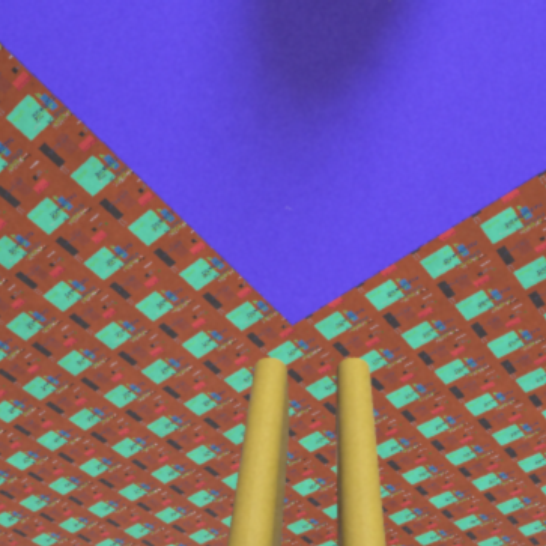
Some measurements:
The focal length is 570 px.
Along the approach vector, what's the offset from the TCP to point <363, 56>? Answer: Around 15.5 cm.
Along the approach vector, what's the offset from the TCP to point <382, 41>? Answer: Around 15.5 cm.
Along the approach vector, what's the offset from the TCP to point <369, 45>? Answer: Around 15.5 cm.
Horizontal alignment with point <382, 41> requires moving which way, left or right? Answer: Right.
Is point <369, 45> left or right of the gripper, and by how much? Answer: Right 2.1 cm.
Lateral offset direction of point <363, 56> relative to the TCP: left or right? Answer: Right.
